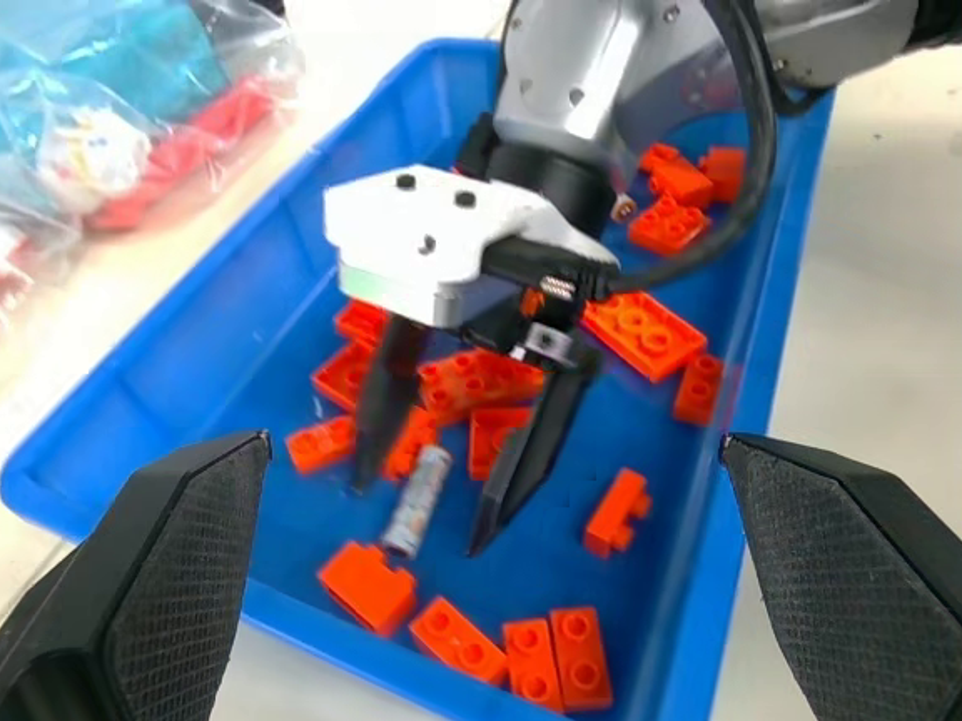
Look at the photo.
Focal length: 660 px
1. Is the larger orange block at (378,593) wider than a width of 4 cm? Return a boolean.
False
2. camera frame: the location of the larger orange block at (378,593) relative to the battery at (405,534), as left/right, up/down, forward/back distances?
Left: 0.8 cm, down: 1.6 cm, back: 1.6 cm.
